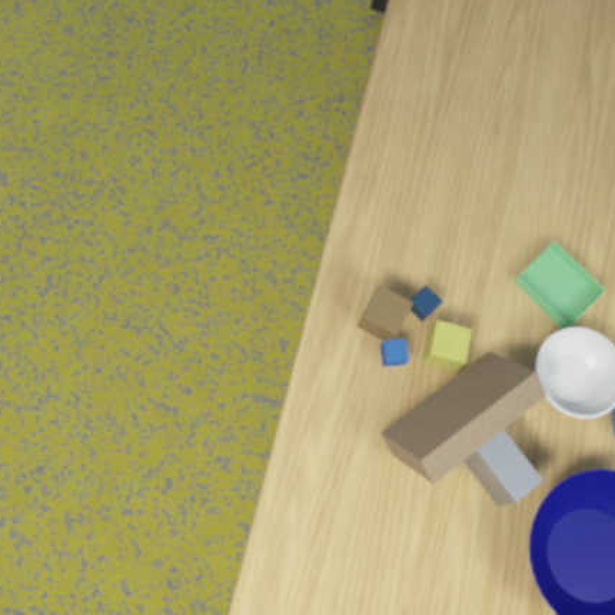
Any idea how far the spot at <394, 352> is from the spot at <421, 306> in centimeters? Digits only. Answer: 6.6
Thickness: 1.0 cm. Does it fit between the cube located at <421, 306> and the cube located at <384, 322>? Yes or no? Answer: No
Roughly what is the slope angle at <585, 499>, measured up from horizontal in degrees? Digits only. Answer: 45
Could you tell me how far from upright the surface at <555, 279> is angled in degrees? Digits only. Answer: 90
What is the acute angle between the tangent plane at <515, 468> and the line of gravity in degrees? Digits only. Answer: 90
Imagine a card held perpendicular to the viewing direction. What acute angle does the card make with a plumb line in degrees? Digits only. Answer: 73
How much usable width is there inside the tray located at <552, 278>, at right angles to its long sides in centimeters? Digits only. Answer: 6.8
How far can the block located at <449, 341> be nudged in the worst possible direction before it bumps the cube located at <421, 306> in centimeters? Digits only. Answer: 1.1
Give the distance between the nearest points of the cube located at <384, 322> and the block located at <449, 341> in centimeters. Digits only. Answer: 3.4
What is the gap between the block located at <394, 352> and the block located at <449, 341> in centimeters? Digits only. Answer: 2.3
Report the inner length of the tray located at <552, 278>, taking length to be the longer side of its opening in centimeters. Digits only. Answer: 8.4
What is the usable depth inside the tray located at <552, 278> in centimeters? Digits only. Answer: 1.6
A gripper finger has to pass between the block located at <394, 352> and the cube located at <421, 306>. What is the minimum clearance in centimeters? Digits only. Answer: 3.8
